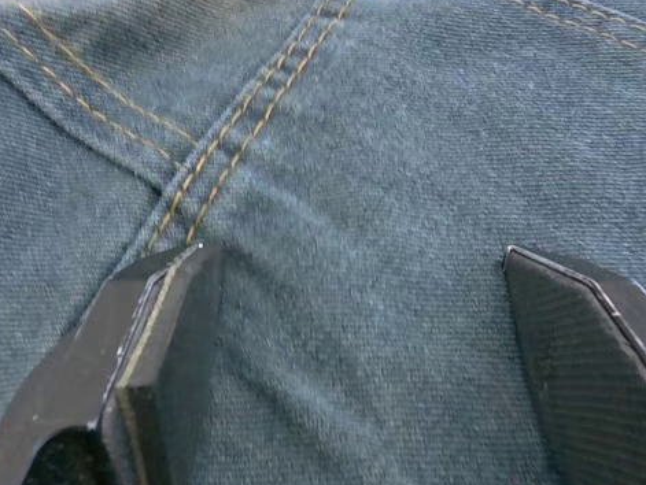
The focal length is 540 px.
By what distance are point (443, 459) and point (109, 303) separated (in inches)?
2.26

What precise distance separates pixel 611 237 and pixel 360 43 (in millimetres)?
69

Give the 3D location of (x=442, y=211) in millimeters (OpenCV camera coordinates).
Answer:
(24, -6, 108)

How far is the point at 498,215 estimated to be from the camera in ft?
0.355

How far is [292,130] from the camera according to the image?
0.373 ft

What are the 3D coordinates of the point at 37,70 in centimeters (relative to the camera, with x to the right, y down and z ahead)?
(-5.9, -3.5, 11.0)

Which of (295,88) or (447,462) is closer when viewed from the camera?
(447,462)

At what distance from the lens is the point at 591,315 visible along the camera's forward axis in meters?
0.073

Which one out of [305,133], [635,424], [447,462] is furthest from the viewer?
[305,133]

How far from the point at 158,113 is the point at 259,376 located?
0.060 m

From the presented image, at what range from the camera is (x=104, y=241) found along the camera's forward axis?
0.100 metres

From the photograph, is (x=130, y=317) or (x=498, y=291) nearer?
(x=130, y=317)

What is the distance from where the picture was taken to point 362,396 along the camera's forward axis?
9.1 centimetres

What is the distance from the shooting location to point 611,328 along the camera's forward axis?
0.069 metres

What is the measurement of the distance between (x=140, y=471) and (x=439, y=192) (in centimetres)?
7.5

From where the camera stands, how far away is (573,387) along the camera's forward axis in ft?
0.251

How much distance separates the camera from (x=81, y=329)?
0.066 meters

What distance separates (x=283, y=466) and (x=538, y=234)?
0.066 m

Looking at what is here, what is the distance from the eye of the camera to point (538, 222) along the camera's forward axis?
0.354ft

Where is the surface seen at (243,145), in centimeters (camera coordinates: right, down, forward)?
(-1.6, -2.0, 11.1)

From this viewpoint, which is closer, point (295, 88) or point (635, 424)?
point (635, 424)

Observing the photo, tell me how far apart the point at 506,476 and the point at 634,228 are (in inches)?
2.24

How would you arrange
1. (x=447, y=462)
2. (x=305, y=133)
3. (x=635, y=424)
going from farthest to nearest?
(x=305, y=133), (x=447, y=462), (x=635, y=424)
